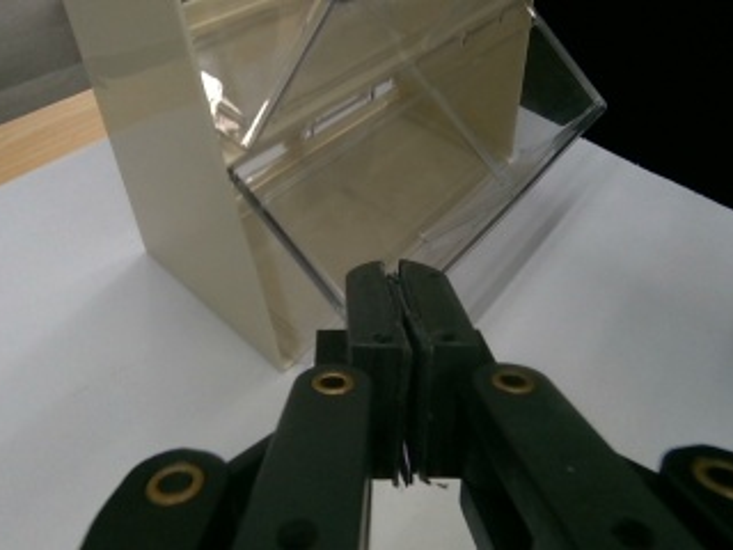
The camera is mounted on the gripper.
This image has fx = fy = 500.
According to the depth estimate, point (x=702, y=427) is 29.1 centimetres from the camera.
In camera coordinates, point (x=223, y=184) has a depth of 19.7 centimetres.
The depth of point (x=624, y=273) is 35.8 centimetres.
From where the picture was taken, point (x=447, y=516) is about 24.2 centimetres away.
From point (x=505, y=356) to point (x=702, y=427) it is 11.5 centimetres.
